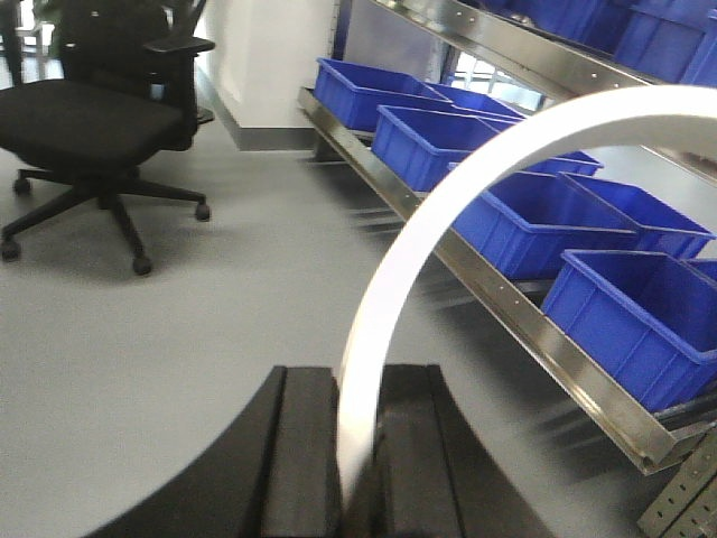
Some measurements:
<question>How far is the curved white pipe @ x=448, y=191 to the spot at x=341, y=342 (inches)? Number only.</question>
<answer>59.2</answer>
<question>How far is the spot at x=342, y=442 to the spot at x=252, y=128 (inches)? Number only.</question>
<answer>99.5</answer>
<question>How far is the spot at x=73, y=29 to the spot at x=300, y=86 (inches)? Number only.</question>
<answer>37.1</answer>
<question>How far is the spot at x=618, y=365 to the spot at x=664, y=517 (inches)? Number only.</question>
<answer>21.3</answer>
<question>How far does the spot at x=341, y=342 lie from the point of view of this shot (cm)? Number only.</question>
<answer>158.8</answer>
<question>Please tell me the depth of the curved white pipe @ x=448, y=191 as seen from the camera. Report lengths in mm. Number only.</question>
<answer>113</answer>
